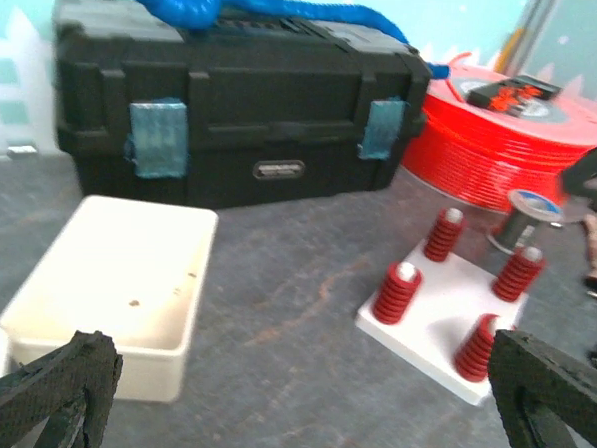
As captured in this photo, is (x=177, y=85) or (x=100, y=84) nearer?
(x=100, y=84)

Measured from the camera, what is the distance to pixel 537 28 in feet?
2.38

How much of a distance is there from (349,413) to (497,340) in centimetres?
22.4

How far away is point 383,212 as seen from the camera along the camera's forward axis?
1.702 feet

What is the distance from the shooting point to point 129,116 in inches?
13.46

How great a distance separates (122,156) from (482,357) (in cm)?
35.3

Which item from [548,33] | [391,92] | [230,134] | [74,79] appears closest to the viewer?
[74,79]

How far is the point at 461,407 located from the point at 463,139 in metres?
0.36

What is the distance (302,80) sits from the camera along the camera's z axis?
39.5cm

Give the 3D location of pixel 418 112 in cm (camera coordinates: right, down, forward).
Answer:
(14.9, -13.8, 48.4)

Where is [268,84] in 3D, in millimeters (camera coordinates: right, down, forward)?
(-29, -135, 382)

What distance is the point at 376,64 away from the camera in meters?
0.43

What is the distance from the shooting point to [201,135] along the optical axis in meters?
0.38

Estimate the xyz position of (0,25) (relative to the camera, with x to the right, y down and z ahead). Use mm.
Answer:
(-333, -222, 443)

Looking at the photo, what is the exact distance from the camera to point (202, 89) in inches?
13.93

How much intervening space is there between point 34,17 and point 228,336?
42.7 centimetres

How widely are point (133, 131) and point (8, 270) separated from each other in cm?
16.7

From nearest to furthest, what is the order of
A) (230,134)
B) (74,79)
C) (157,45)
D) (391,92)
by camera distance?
(74,79) → (157,45) → (230,134) → (391,92)

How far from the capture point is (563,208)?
60.8cm

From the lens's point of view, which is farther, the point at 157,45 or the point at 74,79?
the point at 157,45

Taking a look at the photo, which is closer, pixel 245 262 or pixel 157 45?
pixel 157 45

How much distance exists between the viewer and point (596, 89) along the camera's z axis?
0.66 metres

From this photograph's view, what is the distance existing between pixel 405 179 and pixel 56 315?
1.605 ft
